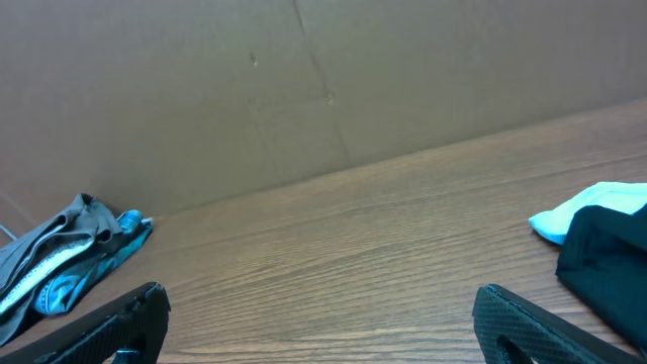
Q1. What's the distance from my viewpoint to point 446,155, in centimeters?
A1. about 57.4 cm

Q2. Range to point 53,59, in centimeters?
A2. about 61.2 cm

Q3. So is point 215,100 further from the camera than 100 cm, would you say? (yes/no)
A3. no

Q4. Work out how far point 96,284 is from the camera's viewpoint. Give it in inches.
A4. about 22.3 in

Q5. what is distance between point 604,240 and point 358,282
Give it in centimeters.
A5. about 22.7 cm

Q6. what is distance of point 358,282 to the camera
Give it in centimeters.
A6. about 36.9 cm

